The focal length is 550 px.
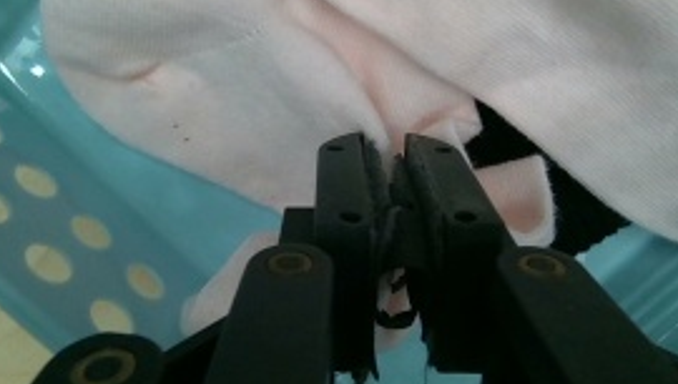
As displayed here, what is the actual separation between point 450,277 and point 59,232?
0.076 metres

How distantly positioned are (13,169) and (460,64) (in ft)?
0.292

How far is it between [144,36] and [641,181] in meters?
0.094

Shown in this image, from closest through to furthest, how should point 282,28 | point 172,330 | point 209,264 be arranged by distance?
1. point 282,28
2. point 172,330
3. point 209,264

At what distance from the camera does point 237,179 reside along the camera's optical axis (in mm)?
112

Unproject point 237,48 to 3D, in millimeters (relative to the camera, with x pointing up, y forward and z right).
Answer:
(25, 95, -18)

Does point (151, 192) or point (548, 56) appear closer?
point (548, 56)

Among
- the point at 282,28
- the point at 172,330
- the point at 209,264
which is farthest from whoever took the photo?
the point at 209,264

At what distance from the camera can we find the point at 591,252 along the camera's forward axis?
135 millimetres

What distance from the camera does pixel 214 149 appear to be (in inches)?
4.21

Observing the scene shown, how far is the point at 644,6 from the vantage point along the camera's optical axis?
0.284ft

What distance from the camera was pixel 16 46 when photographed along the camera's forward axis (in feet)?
0.407

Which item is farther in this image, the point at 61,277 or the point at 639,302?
the point at 639,302

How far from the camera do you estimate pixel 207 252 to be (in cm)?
13.7

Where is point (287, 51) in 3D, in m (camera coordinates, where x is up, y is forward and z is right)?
(0.024, 0.093, -0.009)

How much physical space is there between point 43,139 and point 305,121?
6.5 centimetres

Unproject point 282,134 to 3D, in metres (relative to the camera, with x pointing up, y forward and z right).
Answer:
(0.011, 0.103, -0.011)

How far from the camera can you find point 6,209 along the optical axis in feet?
0.328

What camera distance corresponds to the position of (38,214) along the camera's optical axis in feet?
0.348

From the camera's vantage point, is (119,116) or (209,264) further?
(209,264)

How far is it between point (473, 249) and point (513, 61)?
44 millimetres

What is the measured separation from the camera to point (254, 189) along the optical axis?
4.47 inches
